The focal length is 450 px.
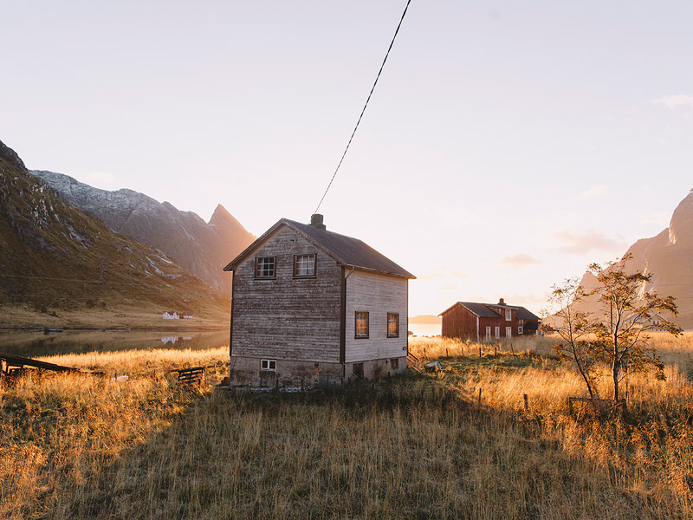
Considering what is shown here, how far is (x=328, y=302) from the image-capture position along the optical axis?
21.4m

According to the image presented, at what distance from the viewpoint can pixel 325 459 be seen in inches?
395

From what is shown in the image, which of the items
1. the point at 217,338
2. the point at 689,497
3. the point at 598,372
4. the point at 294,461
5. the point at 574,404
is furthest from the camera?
the point at 217,338

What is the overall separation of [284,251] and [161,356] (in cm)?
1935

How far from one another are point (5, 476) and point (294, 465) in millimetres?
5769

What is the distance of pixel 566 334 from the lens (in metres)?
17.3

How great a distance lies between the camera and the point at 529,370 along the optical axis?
915 inches

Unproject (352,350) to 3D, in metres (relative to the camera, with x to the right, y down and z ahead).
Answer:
(0.29, 4.34, 21.67)

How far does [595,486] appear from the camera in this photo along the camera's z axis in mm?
8248

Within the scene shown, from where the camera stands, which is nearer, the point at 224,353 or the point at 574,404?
the point at 574,404

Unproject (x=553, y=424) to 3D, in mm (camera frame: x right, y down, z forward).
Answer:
(5600, 4469, 12478)

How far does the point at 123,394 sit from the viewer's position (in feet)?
58.3

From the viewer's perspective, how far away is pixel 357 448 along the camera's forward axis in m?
10.4

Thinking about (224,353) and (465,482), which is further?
(224,353)

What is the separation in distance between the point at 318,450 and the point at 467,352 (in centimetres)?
2797

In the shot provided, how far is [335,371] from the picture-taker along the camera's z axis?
823 inches

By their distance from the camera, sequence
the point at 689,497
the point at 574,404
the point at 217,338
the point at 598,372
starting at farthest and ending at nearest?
the point at 217,338 → the point at 598,372 → the point at 574,404 → the point at 689,497

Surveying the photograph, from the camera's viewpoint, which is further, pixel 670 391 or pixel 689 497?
pixel 670 391

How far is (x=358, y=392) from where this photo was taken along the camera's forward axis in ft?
60.4

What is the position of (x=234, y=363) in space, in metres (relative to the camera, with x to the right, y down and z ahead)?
(-5.86, 5.42, 23.46)

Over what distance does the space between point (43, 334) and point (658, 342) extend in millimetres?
78113

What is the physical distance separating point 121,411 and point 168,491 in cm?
770

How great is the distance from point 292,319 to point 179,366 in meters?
12.0
